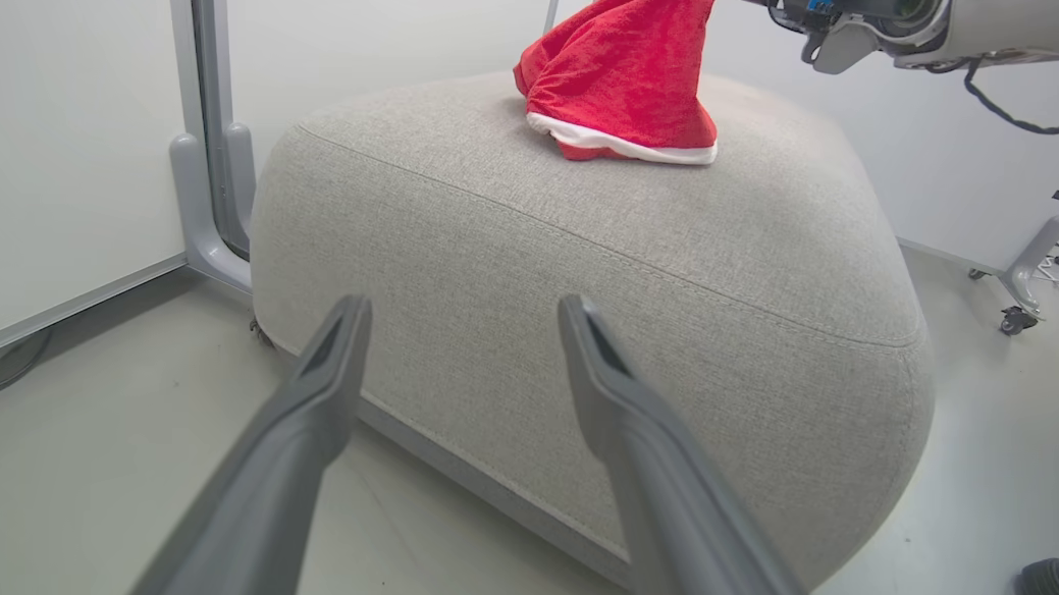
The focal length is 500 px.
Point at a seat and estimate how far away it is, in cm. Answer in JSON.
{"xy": [644, 260], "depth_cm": 31.3}
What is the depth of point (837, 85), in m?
1.182
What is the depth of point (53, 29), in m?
0.454
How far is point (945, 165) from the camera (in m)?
1.184
